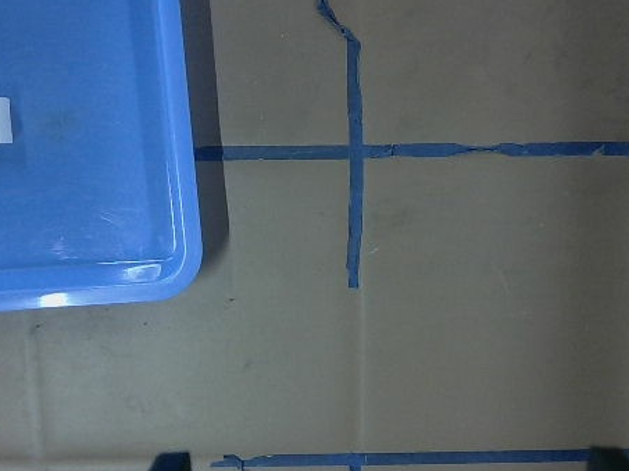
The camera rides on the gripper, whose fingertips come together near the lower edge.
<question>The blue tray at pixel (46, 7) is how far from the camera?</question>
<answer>Roughly 45.1 cm.</answer>
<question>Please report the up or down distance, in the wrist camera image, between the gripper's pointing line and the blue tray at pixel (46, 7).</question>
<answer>Up 18.0 cm.</answer>
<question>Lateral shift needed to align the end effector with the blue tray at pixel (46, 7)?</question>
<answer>Left 21.6 cm.</answer>
